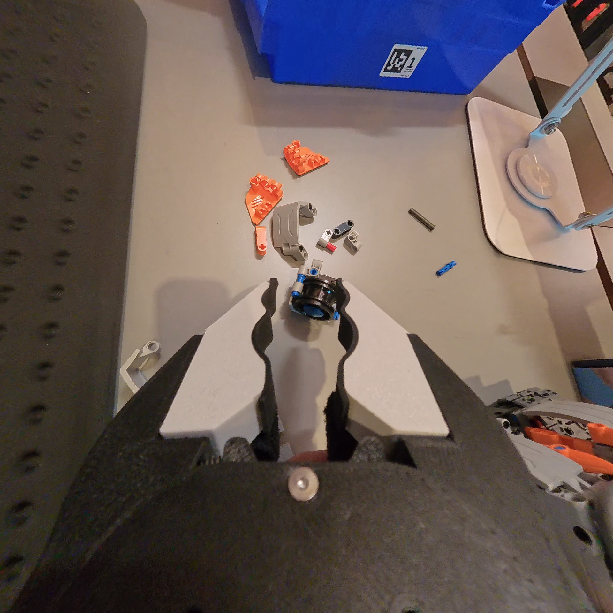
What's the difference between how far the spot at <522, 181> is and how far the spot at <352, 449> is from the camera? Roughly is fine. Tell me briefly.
The gap is 12 centimetres.

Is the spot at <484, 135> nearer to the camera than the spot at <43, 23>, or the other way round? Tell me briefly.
It's the spot at <43, 23>.

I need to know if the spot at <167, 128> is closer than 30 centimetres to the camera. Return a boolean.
true

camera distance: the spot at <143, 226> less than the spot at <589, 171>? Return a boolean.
true

